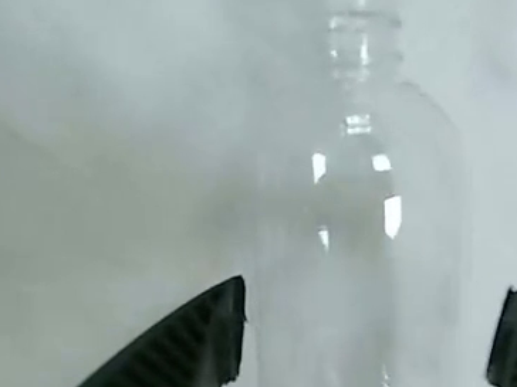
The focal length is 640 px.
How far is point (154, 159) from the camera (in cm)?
14.5
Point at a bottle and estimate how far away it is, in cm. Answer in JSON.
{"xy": [360, 203], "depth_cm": 15.3}
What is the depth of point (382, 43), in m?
0.14
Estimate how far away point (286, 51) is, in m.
0.14
